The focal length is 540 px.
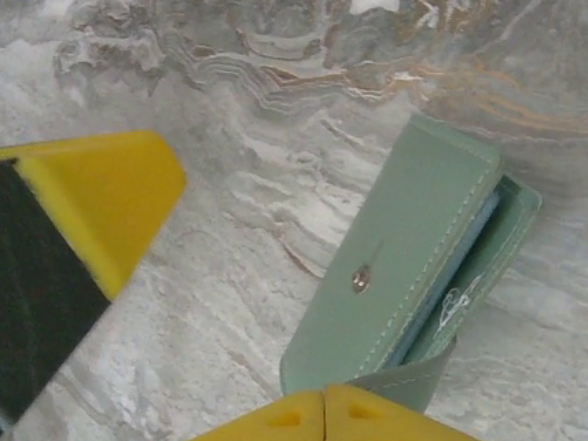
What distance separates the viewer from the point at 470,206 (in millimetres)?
149

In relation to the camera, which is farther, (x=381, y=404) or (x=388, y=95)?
(x=388, y=95)

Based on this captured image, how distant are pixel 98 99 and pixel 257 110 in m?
0.122

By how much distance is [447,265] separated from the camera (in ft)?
0.511

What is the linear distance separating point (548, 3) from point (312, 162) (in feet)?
0.344

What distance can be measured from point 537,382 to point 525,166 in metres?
0.071

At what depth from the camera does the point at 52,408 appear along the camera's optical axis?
338 millimetres

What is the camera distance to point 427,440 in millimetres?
71

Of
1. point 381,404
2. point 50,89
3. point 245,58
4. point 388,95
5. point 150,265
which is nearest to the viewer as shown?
point 381,404

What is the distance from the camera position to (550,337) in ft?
0.557

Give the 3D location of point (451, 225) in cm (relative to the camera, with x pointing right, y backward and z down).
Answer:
(4.5, -15.1, 0.2)

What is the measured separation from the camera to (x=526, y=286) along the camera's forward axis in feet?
0.572

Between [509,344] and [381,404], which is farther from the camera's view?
[509,344]

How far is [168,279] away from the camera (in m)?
0.277

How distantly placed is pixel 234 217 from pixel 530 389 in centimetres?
14.3

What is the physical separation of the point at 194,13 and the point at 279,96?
0.239 ft

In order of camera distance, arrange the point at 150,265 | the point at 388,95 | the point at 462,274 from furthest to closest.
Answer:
the point at 150,265
the point at 388,95
the point at 462,274

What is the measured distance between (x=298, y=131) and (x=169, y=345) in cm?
12.9

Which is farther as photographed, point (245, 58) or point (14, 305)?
point (245, 58)

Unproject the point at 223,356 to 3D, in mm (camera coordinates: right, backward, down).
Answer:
(-33, -254, 64)

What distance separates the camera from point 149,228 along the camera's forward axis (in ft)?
0.418

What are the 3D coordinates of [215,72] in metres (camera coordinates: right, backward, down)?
(-0.038, -0.259, -0.072)

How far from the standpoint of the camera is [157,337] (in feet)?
0.925
